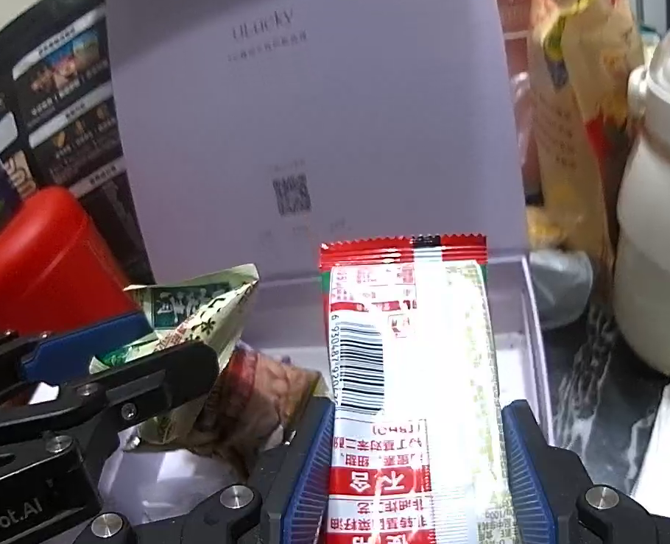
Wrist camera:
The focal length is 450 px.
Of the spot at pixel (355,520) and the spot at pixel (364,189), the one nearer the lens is the spot at pixel (355,520).
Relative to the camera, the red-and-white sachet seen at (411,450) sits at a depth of 109 millimetres.
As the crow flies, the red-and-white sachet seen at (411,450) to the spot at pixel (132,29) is 267 millimetres.
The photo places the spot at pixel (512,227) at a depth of 196 millimetres.
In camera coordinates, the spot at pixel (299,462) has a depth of 94 millimetres.
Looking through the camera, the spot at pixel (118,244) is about 298 millimetres away.
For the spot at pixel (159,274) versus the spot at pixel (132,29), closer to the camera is the spot at pixel (132,29).
